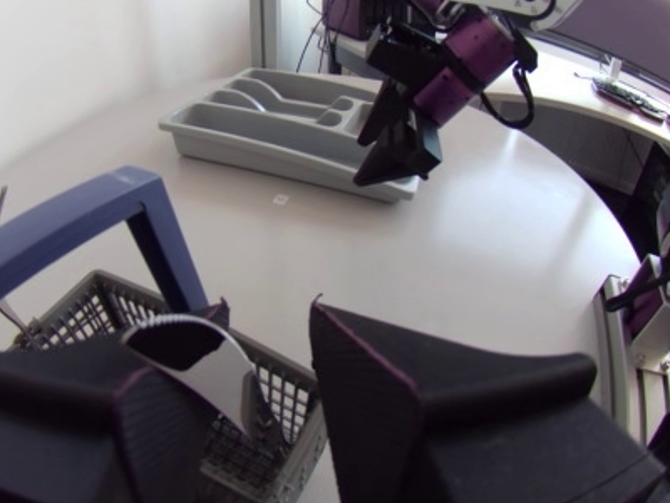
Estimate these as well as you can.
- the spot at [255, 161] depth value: 47 cm.
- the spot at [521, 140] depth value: 65 cm.
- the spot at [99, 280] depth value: 18 cm.
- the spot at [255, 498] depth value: 12 cm.
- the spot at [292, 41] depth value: 133 cm.
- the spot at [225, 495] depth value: 13 cm.
